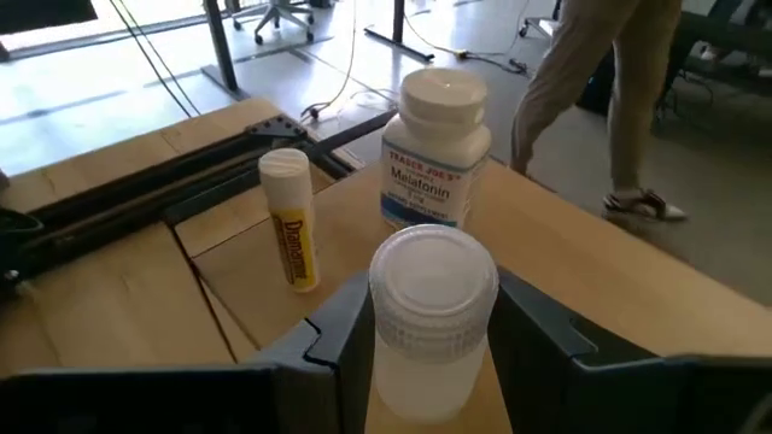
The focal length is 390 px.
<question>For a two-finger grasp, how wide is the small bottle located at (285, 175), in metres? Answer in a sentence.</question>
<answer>To grasp the small bottle located at (285, 175), the gripper must open about 0.016 m.</answer>
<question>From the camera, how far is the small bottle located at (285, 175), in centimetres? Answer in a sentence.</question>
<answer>In this image, the depth of the small bottle located at (285, 175) is roughly 14.4 cm.</answer>
